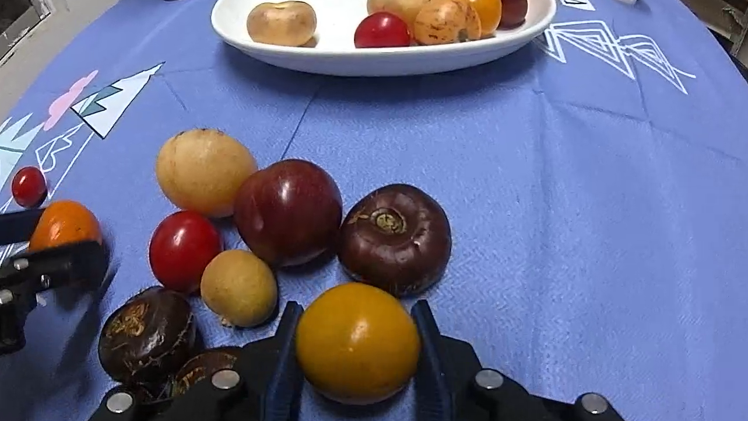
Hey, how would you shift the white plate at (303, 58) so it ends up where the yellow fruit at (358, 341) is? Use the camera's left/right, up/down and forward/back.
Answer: 28 millimeters right / 116 millimeters down / 77 millimeters back
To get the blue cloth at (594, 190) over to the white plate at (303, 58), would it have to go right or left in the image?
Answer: Left
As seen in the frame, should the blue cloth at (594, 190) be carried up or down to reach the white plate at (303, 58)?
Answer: Up
